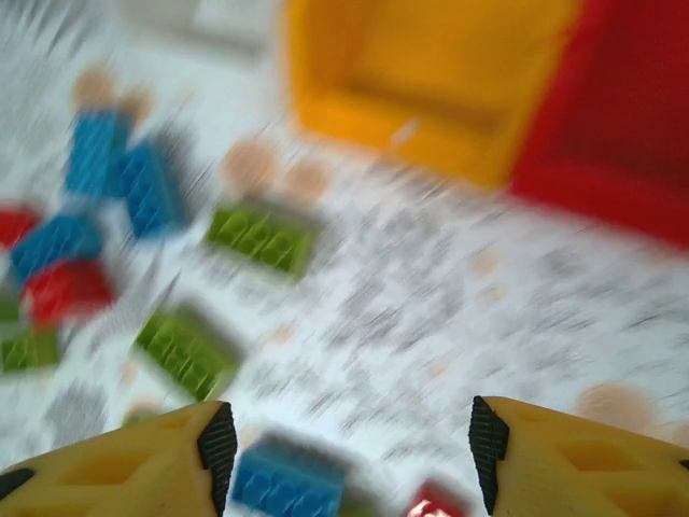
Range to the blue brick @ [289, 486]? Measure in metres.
approx. 0.242 metres

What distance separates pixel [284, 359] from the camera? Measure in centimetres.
approx. 26.9 centimetres

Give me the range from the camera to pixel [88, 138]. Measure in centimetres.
approx. 29.1 centimetres

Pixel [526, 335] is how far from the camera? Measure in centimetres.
approx. 23.5 centimetres

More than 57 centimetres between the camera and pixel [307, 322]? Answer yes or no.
no

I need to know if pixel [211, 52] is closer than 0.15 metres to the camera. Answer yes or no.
no

